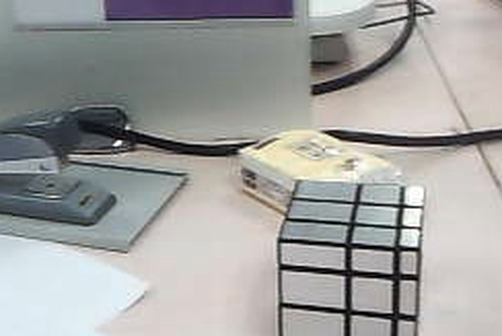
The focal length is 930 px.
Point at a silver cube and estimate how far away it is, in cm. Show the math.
Pixel: (350, 273)
Endpoints: (277, 269), (421, 275)
Apparent span = sqrt((421 - 277)^2 + (275 - 269)^2) = 144 px
True span ≈ 5.8 cm
Depth = focal length * true span / apparent span = 930 * 5.8 / 144 = 37.5 cm
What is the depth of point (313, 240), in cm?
38.3
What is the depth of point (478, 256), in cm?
47.0
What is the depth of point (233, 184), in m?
0.563
